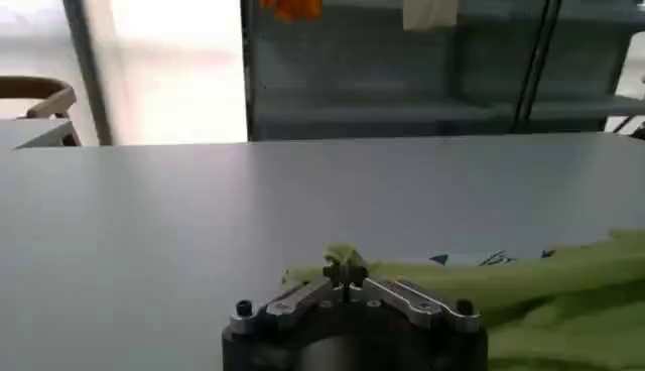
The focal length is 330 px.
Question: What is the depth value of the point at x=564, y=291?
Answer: 24 centimetres

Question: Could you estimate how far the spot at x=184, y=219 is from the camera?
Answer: 35 centimetres

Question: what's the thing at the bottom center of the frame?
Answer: A black and silver robot gripper

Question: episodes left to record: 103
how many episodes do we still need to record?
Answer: There are 103 episodes left to record.

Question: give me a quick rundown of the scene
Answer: A gripper is holding a bit of yellow-green fabric over a large grey table. Behind the table there are dark glass panels and a bright window area, with part of a wooden chair at the left. Some orange and pale items show at the top edge.

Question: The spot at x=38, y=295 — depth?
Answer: 24 centimetres

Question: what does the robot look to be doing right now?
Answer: Gripping or handling a piece of cloth

